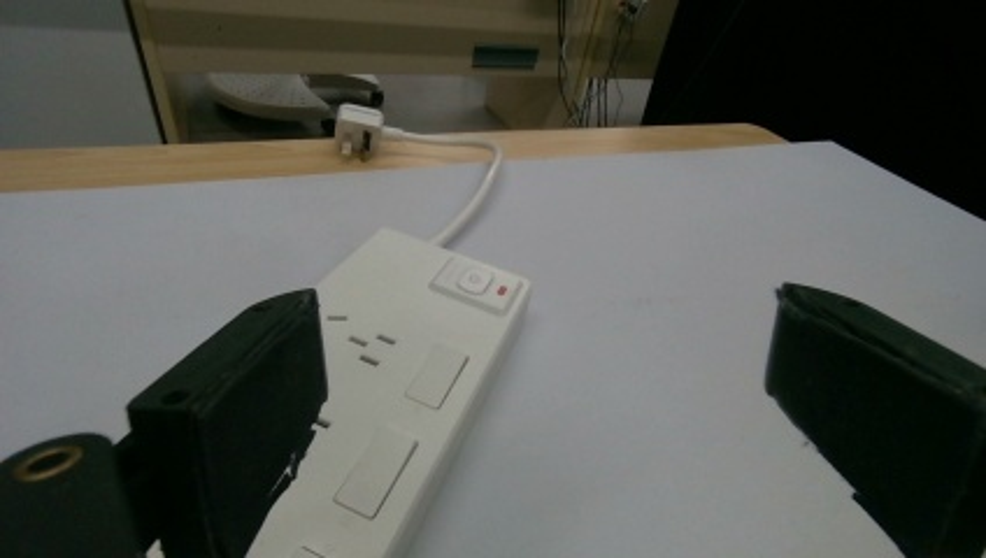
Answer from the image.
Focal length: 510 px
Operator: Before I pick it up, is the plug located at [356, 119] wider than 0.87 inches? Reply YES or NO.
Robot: YES
